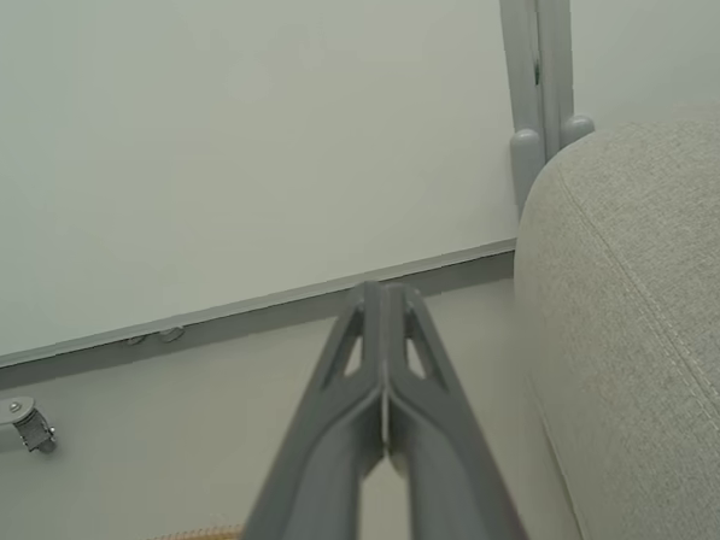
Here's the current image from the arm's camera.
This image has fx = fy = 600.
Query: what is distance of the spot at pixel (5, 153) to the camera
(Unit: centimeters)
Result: The spot at pixel (5, 153) sits about 73.3 cm away.
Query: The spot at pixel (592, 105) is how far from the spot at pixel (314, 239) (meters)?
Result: It's about 0.402 m.
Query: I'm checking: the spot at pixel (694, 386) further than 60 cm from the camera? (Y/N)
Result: N.
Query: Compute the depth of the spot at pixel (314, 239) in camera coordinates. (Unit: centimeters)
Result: It's about 82.2 cm away.
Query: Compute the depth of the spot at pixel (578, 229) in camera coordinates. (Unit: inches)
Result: Estimated at 15.8 in.
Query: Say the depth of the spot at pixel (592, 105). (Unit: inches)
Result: Close to 28.7 in.
